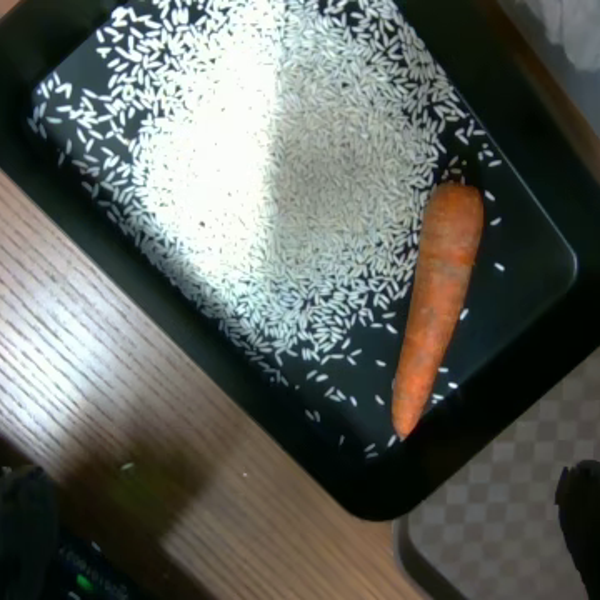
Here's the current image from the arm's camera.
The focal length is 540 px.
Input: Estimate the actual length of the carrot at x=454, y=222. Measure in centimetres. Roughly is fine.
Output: 13cm end to end.
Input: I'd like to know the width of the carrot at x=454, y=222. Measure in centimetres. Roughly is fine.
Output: About 2cm across.
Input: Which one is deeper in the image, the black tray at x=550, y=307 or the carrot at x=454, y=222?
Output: the black tray
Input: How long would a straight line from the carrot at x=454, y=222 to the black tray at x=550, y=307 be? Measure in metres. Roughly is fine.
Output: Close to 0.09m.
